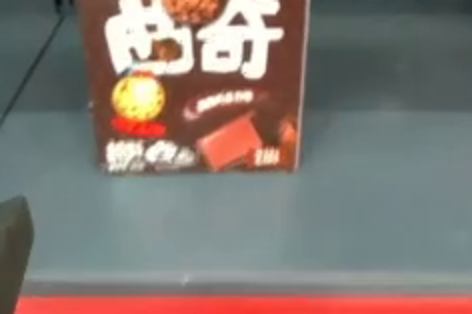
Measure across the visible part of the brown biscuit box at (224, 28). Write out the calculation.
Real size: about 9.0 cm
Opposite edges: (81, 28), (307, 28)
Size in the image = 307 - 81 = 226 px
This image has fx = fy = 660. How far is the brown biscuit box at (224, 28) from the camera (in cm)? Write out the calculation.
Depth = focal length * real size / size in the image = 660 * 9.0 / 226 = 26.3 cm
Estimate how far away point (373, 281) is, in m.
0.244
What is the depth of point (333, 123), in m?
0.340
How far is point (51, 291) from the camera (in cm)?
24.5
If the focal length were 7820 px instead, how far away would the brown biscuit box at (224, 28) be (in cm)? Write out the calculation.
Depth = focal length * real size / size in the image = 7820 * 9.0 / 226 = 311.4 cm
